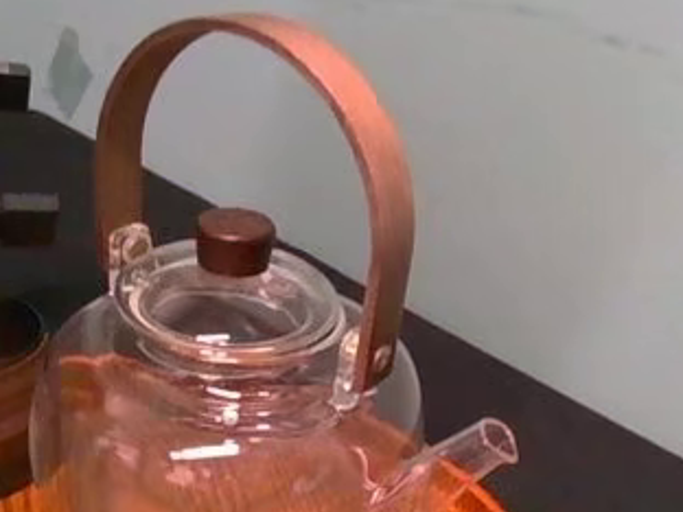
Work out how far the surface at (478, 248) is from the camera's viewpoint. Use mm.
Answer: Its depth is about 485 millimetres.
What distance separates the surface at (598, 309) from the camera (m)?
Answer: 0.435 metres, roughly.
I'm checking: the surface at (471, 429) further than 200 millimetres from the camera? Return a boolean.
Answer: true
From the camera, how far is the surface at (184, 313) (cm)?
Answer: 28.3 centimetres.
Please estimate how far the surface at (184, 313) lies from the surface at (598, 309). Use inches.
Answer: About 9.4 inches apart.
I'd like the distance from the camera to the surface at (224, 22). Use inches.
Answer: Roughly 10.4 inches.
